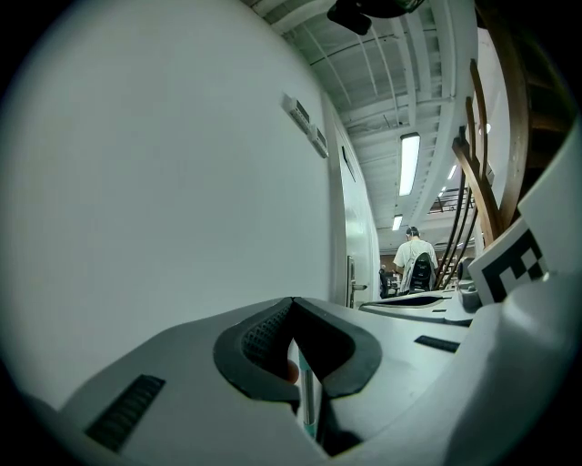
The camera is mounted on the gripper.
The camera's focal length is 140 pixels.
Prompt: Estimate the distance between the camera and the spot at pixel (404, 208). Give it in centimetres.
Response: Roughly 287 centimetres.

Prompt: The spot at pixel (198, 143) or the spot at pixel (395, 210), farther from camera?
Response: The more distant is the spot at pixel (395, 210).

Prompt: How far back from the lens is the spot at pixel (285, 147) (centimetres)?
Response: I'd estimate 25 centimetres.

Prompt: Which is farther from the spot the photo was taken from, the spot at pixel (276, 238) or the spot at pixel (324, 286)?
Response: The spot at pixel (324, 286) lies farther out.

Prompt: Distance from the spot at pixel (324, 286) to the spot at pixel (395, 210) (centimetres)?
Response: About 380 centimetres apart.

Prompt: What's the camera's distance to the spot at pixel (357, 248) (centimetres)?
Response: I'd estimate 76 centimetres.

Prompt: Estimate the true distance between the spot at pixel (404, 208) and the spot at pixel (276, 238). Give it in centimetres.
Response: Estimated: 397 centimetres.

